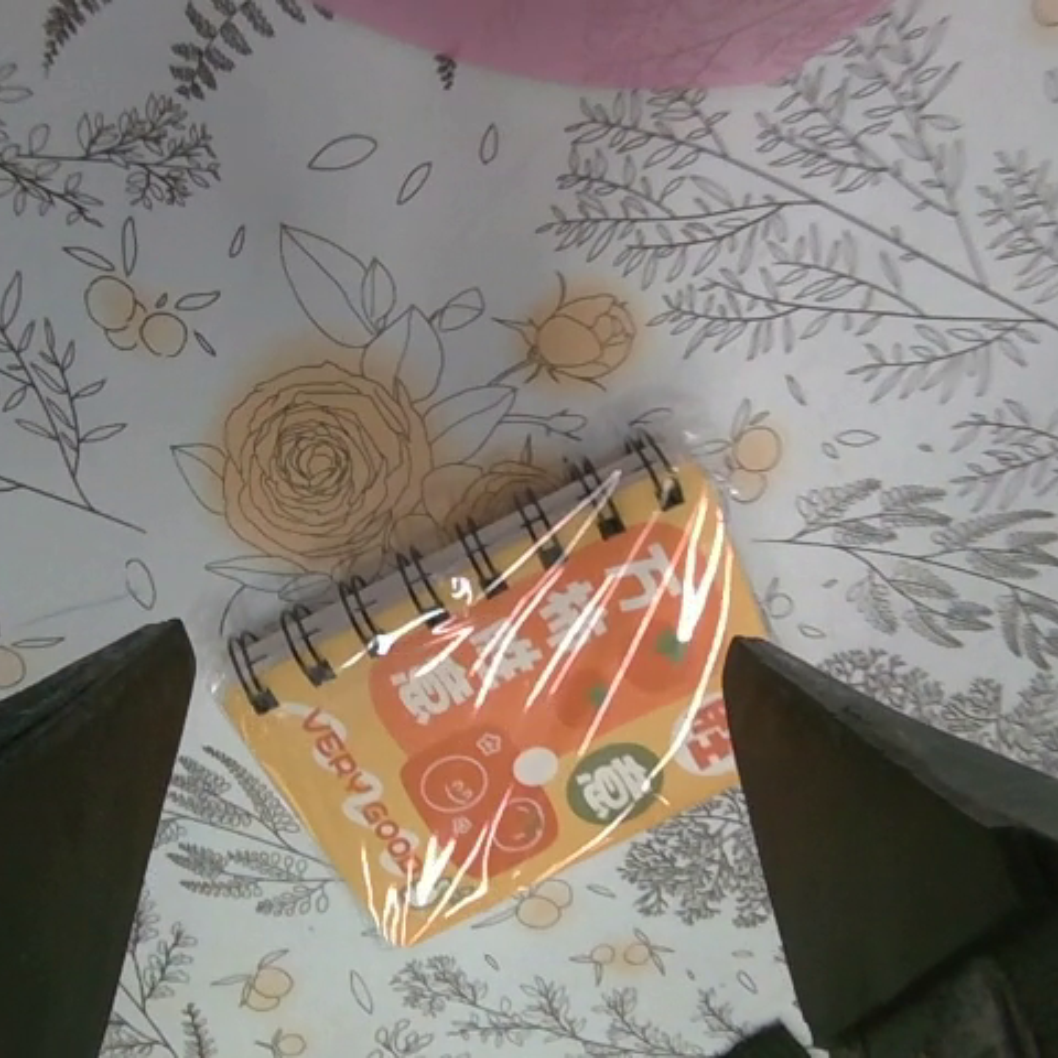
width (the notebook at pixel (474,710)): 0.10 metres
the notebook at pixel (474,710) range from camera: 0.20 metres
